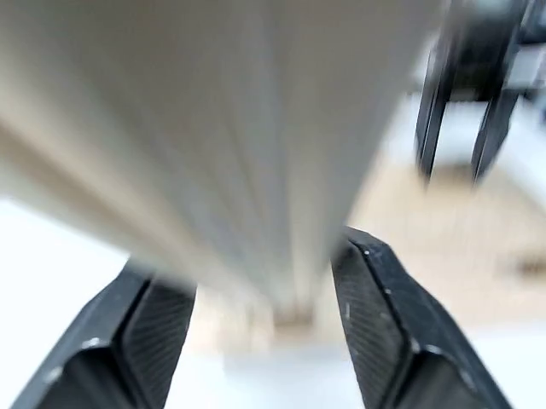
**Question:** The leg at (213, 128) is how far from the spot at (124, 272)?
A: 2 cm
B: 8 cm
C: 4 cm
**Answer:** C

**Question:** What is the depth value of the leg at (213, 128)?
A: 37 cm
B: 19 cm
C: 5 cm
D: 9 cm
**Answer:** C

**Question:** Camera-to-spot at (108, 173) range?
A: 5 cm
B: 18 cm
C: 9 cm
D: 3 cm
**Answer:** A

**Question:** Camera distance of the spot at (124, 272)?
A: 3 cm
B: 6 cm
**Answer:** B

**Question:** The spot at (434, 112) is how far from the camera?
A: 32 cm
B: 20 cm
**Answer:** B

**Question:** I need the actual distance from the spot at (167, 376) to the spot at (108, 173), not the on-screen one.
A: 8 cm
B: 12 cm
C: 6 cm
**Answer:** C

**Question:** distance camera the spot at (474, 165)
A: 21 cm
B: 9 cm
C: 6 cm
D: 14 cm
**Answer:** A

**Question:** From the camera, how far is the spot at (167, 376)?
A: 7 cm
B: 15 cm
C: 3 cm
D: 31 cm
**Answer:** A

